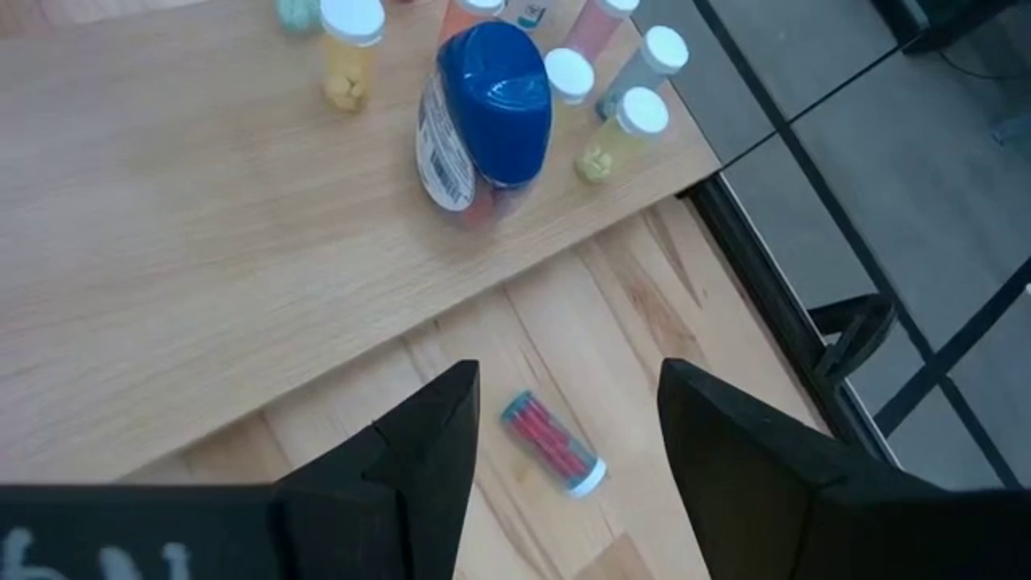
The red-filled vial @ x=577, y=468 — how wide is it in reality?
a. 3.5 centimetres
b. 2.4 centimetres
Answer:
b. 2.4 centimetres
depth of the pale yellow white-capped bottle @ x=356, y=50
a. 38.2 centimetres
b. 22.9 centimetres
Answer:
b. 22.9 centimetres
The length of the red-filled vial @ x=577, y=468 is what?
a. 11.6 centimetres
b. 6.4 centimetres
c. 3.5 centimetres
Answer:
b. 6.4 centimetres
The red-filled vial @ x=577, y=468 to the pale yellow white-capped bottle @ x=356, y=50, how far?
a. 14.5 centimetres
b. 23.6 centimetres
Answer:
b. 23.6 centimetres
depth from camera for the red-filled vial @ x=577, y=468
a. 52.4 centimetres
b. 29.1 centimetres
Answer:
b. 29.1 centimetres
